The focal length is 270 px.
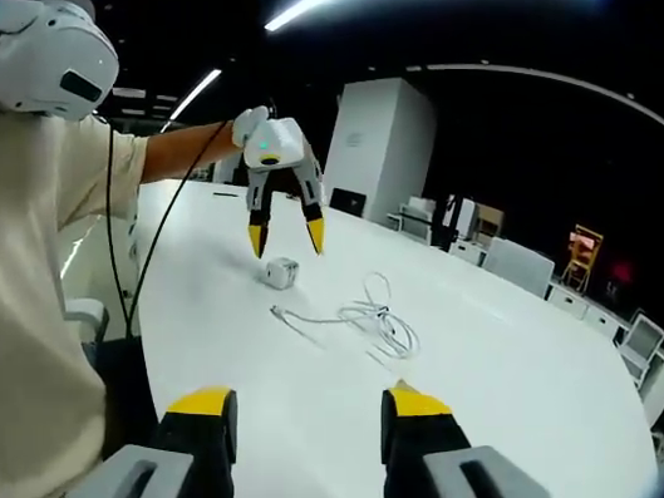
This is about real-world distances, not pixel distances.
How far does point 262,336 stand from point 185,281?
13.8cm

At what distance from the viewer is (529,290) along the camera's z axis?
3.959 ft

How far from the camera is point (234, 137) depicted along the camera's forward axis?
0.987ft

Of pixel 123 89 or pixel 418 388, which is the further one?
pixel 123 89

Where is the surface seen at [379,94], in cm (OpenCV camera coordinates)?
(60.8, -184.9, 276.6)

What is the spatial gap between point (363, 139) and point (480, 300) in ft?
9.147

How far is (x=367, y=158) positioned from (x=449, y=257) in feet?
7.038

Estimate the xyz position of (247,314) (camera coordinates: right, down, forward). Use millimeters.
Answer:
(-91, 71, 272)

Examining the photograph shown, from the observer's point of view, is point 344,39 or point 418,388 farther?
point 344,39

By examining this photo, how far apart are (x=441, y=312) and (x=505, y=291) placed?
0.504 meters

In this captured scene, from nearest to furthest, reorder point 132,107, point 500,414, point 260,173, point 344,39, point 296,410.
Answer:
point 296,410, point 500,414, point 260,173, point 344,39, point 132,107

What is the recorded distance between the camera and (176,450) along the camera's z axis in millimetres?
51

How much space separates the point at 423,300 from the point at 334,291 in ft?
0.594

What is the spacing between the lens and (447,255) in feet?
3.702

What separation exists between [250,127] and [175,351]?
264 millimetres

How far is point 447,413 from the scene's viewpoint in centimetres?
7.9

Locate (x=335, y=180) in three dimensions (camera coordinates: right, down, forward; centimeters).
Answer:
(5.6, -86.3, 324.9)

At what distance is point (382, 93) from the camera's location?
9.001 feet

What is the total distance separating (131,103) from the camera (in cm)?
366.8

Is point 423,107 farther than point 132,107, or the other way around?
point 132,107

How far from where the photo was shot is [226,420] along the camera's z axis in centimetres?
7.4

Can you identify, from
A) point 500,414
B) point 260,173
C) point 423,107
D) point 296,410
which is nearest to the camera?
point 296,410

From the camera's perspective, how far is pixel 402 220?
2706 mm
